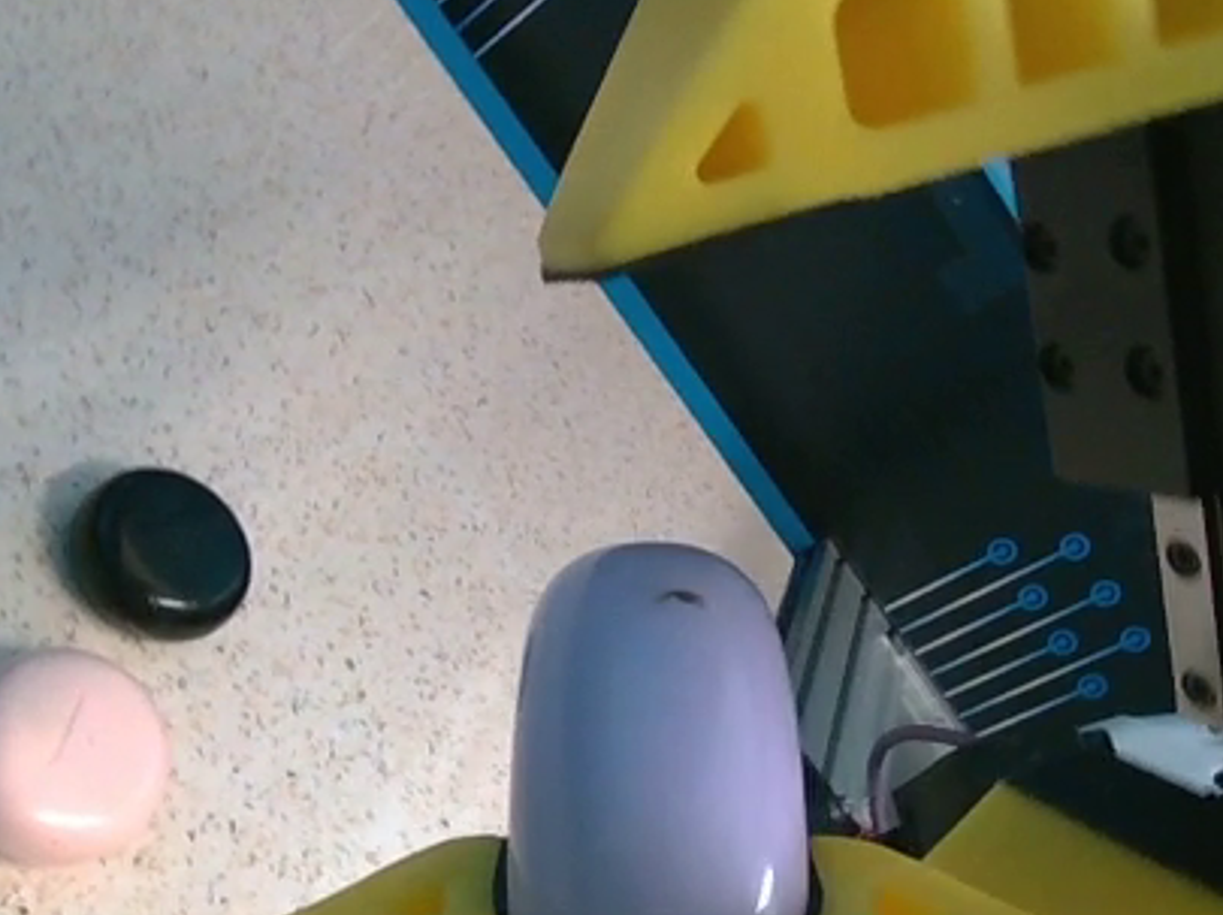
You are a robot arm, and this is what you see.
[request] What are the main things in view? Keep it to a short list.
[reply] Black rounded object, pink rounded object, lavender rounded object, yellow gripper parts, blue-edged dark panel
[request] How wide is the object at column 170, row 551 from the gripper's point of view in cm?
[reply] around 4.7 centimeters
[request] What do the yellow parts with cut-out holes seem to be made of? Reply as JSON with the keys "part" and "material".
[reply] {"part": "yellow parts with cut-out holes", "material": "plastic or rubber"}
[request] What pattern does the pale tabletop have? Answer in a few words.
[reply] Small dark speckles
